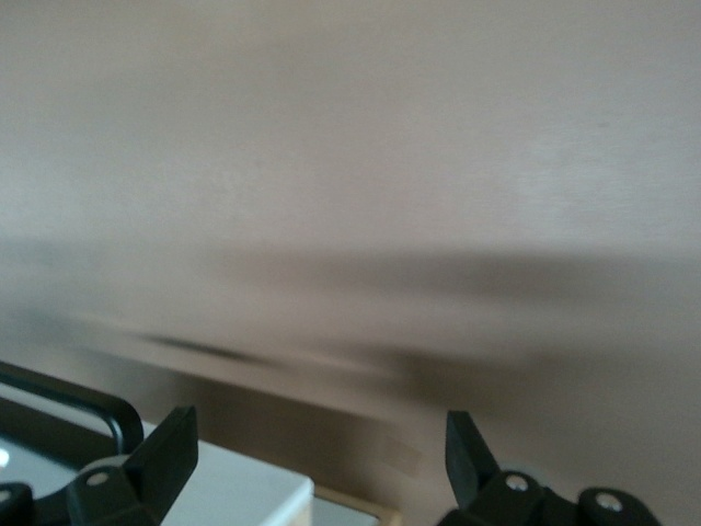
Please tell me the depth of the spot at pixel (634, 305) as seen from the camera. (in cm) ~24.1 cm
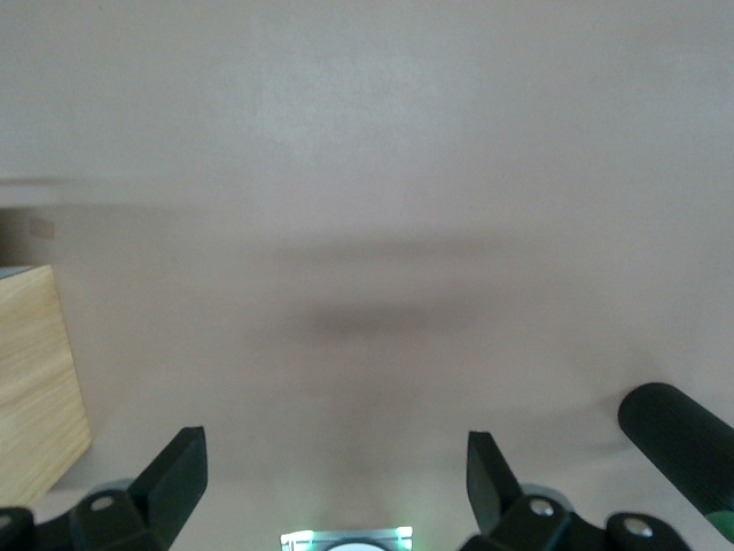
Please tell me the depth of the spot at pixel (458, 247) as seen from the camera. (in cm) ~54.8 cm
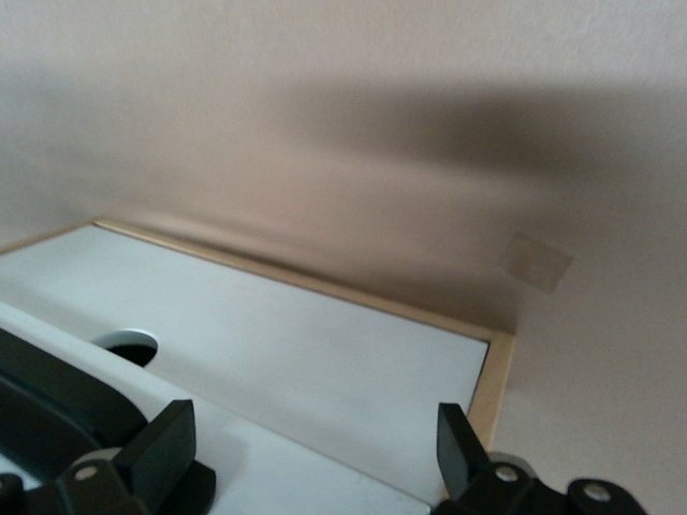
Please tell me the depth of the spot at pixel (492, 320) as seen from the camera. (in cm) ~22.3 cm
